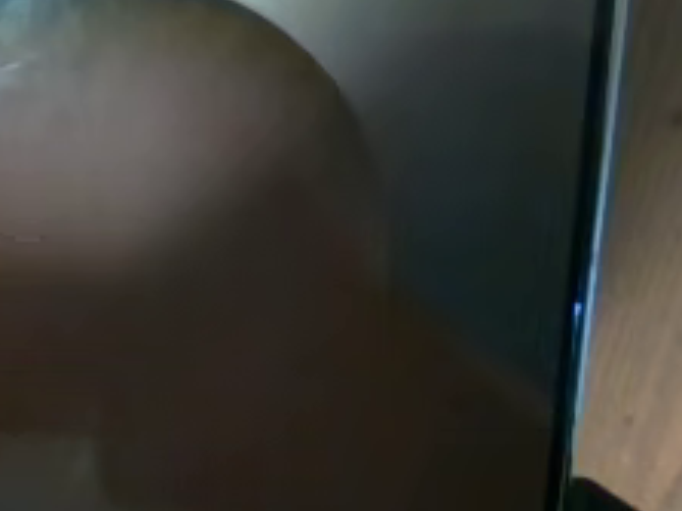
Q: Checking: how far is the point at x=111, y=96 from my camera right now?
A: 70mm
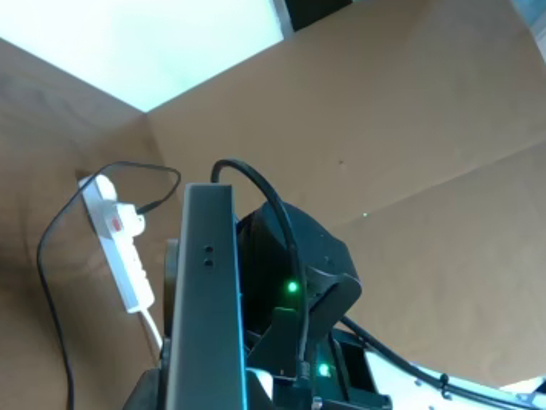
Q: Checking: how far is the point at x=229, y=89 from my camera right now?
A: 1092mm
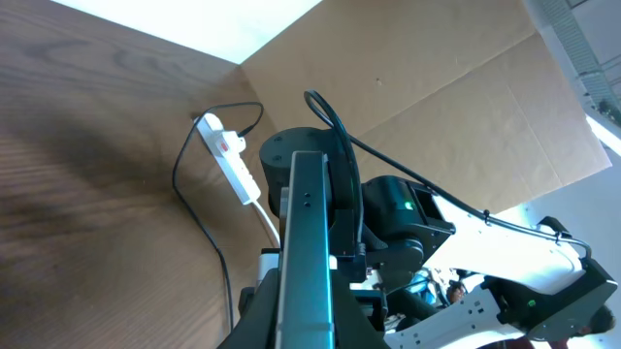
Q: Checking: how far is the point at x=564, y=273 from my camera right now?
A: 318mm
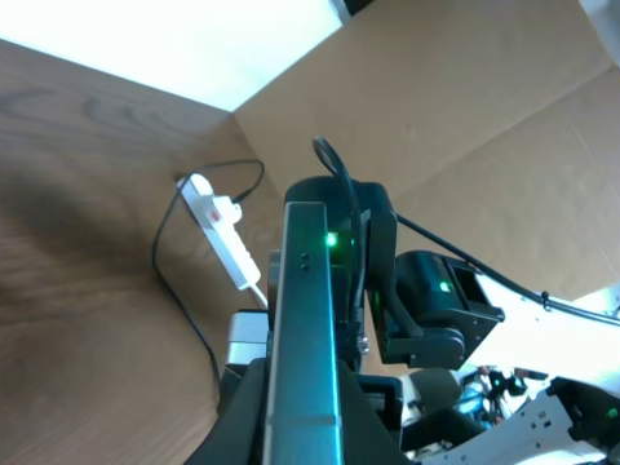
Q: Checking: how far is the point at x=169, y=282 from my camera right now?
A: 553mm
